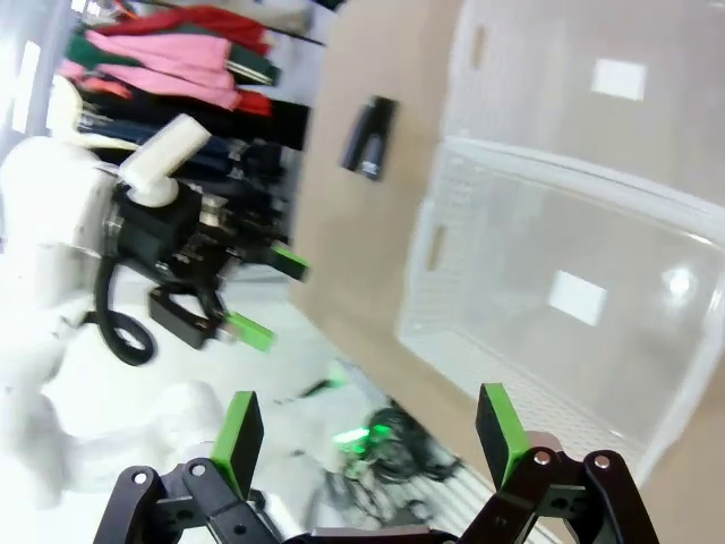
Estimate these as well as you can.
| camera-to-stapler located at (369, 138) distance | 22 inches |
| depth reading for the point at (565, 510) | 3 inches |
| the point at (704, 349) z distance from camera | 8 inches |
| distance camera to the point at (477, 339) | 17 inches |
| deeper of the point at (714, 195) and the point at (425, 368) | the point at (425, 368) |
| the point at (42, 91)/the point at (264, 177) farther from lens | the point at (264, 177) |
